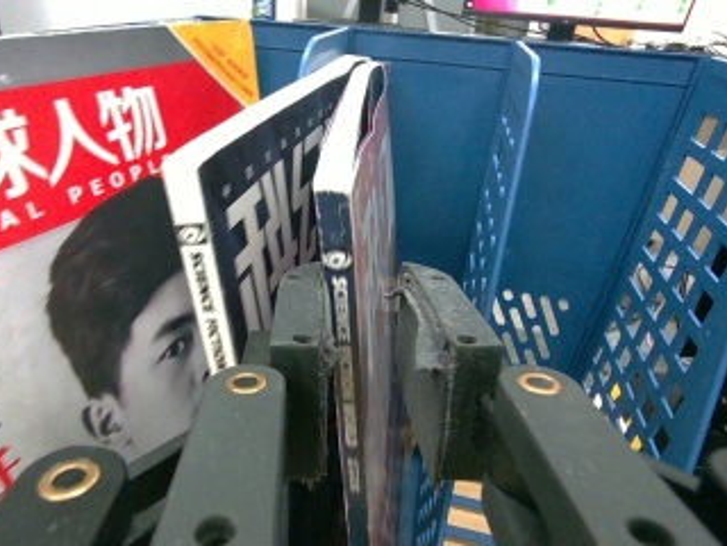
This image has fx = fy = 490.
1. What's the camera depth reading for the point at <532, 162> (cm)?
Around 26.5 cm.
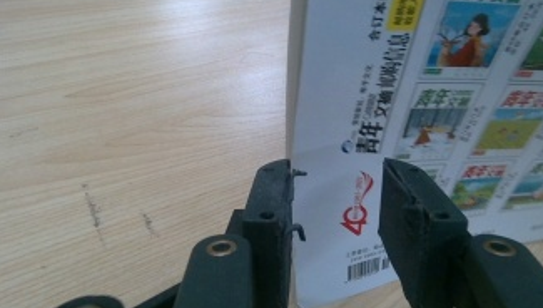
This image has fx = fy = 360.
2. What's the camera depth reading for the magazine @ <488, 94> (cm)?
Around 12.7 cm.
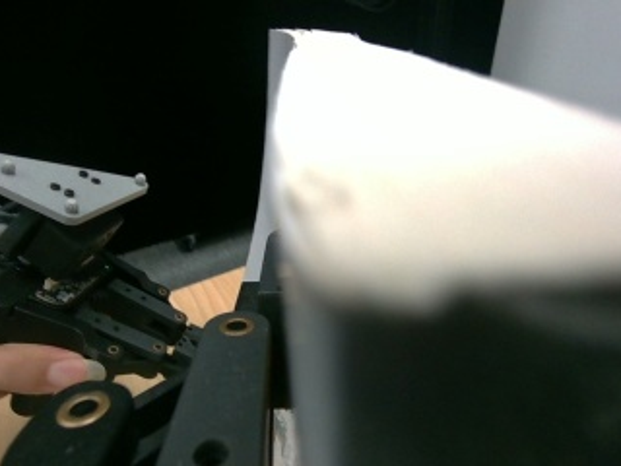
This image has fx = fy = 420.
3. What's the camera depth reading for the point at <76, 222> (cm)?
Around 18.7 cm.
